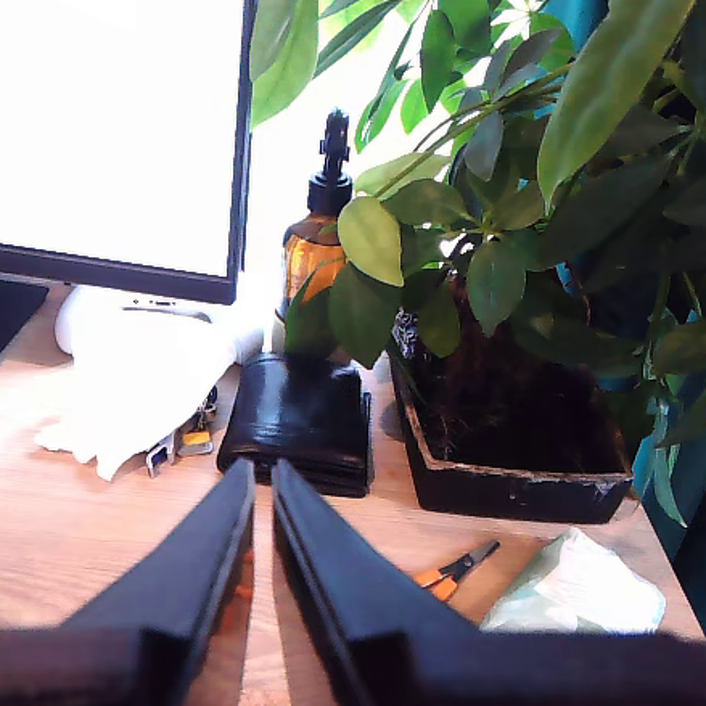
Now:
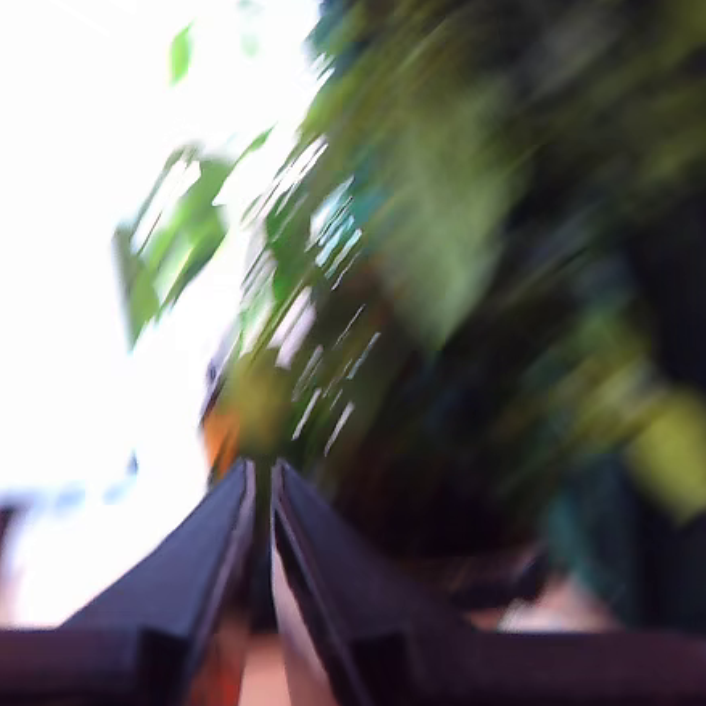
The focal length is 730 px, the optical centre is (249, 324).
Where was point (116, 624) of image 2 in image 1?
on the gripper
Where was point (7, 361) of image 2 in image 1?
[91, 149]
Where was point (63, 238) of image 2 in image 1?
[178, 13]
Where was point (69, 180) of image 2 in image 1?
out of view
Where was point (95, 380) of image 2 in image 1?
[186, 194]
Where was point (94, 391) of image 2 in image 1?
[182, 206]
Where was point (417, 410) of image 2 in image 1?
[546, 312]
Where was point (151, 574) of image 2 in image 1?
on the gripper
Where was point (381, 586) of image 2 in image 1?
on the gripper
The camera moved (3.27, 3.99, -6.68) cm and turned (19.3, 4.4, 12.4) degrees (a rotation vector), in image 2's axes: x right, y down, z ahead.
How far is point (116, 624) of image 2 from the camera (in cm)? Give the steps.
Match in image 1: it moves with the camera, so can't triangulate
Depth by eye ≈ 7.8 cm
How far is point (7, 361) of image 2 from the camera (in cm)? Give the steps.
Match in image 1: (91, 149)
Lens distortion: small
Corrected for the turn = (91, 149) rotated by (-19.3, -4.4, -12.4) degrees = (26, 440)
Shift in y = 440 - 361 = 79 px
Pixels from centre = 440 - 324 = 116 px
Depth = (focal length · move down - pixels from centre · move ahead) / shift = (730 · 3.99 - 116 · (-6.68)) / 79 = (2912.7 - (-774.88)) / 79 = 3687.58 / 79 = 46.7 cm
